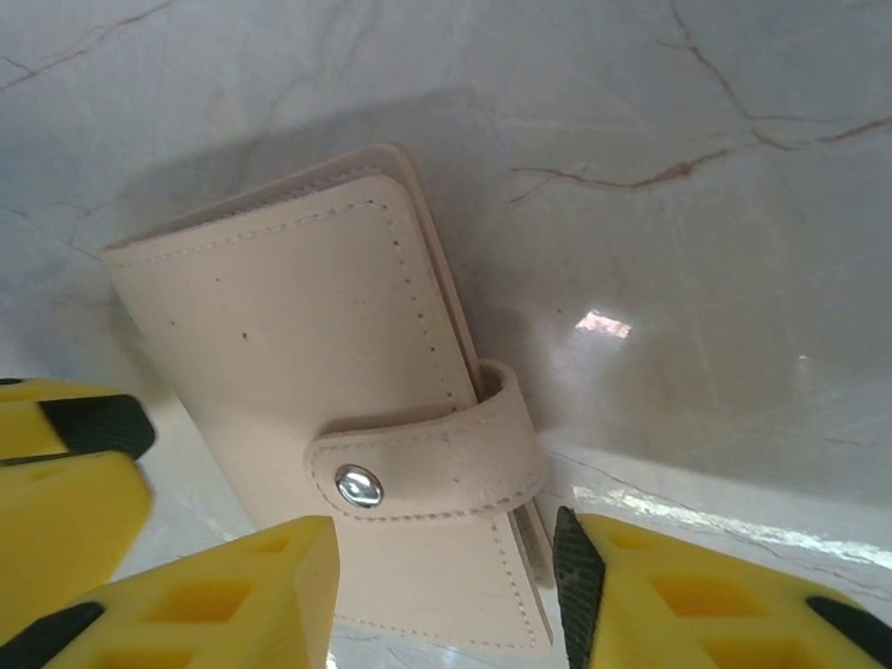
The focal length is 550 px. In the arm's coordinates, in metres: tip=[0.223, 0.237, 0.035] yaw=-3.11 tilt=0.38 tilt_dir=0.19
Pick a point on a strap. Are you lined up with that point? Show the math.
Strap: pixel (432, 455)
Going straight down, the gripper lands at: (459, 518)
Gap right in the picture ≈ -0.005 m
Gap up in the picture ≈ 0.013 m
Picture right, in the arm's axes = (cos(yaw), sin(yaw)) = (cos(-3.11), sin(-3.11)) = (-1.000, -0.032)
Picture up, in the arm's axes = (-sin(yaw), cos(yaw)) = (0.032, -1.000)
Move = gap right · picture right + gap up · picture up = -0.005 · (-1.000, -0.032) + 0.013 · (0.032, -1.000) = (0.005, -0.013) m
Target = tip + move = (0.223, 0.237) + (0.005, -0.013) = (0.228, 0.224) m
Distance to move = √(0.005² + (-0.013)²) = 0.014 m
Lined up (within 0.02 m)? 0.014 < 0.02, so yes
